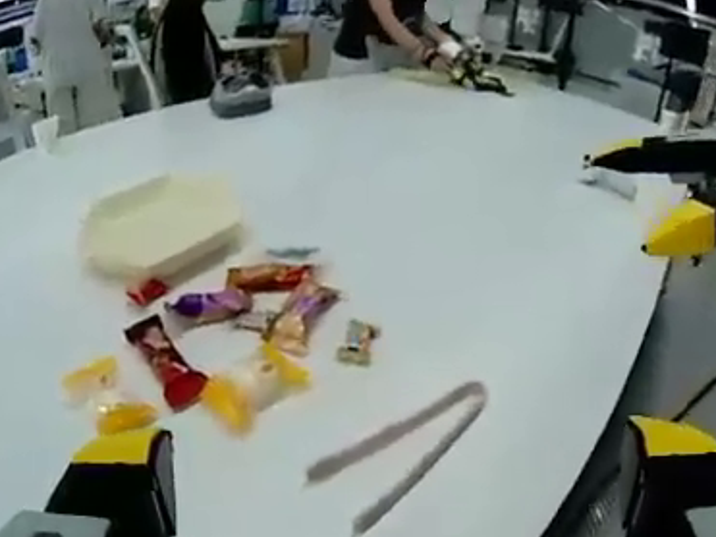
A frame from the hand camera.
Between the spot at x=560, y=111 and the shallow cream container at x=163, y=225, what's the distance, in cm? 127.1 centimeters or so.
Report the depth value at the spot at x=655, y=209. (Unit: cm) I'd say 59.0 centimeters.
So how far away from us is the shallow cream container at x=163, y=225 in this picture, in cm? Somewhere near 46.5 centimeters.
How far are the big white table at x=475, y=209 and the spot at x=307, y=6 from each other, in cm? Straight line: 565.5 centimeters.
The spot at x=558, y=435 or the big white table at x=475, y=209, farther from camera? My answer is the big white table at x=475, y=209.
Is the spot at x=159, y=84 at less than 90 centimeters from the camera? Nope.
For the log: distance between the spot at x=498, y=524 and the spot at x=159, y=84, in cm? Best guess: 142.7 centimeters.
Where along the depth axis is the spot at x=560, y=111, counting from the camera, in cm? Estimated at 119.3 centimeters.
